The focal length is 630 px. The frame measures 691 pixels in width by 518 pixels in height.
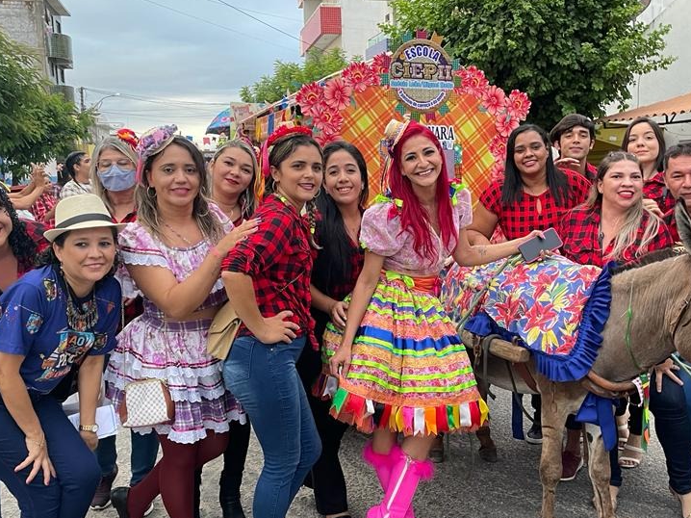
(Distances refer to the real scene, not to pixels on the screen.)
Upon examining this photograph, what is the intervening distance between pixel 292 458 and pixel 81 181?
12.3 ft

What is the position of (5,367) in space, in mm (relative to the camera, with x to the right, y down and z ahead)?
(-1224, 394, 2389)

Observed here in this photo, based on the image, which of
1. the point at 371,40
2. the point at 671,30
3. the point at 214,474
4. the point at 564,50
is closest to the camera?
the point at 214,474

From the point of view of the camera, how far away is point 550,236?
302 centimetres

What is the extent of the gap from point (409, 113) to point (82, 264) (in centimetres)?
356

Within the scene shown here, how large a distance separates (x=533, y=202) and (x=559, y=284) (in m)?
1.04

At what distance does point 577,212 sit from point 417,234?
1.00m

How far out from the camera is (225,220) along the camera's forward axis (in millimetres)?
2976

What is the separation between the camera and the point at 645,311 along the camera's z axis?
2557 mm

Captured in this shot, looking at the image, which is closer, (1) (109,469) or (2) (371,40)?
(1) (109,469)

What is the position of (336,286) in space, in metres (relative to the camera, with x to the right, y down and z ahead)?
(-0.04, 0.14, 3.22)

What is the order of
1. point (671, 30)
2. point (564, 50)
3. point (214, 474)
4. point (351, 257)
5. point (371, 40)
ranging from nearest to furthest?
point (351, 257), point (214, 474), point (564, 50), point (671, 30), point (371, 40)

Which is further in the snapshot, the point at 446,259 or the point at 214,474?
the point at 214,474

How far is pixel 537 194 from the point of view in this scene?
3.81m

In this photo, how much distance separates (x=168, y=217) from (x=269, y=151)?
0.53 m

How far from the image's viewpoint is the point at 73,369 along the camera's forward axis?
272cm

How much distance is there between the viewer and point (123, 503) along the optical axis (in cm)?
315

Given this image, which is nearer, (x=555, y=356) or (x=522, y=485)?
(x=555, y=356)

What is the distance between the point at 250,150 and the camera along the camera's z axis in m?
3.96

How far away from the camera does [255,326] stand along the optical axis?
8.29 feet

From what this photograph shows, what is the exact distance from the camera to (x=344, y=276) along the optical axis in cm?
320

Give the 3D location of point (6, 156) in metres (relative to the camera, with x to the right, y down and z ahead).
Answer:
(-7.60, -2.30, 14.97)

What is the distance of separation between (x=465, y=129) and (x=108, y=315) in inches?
152
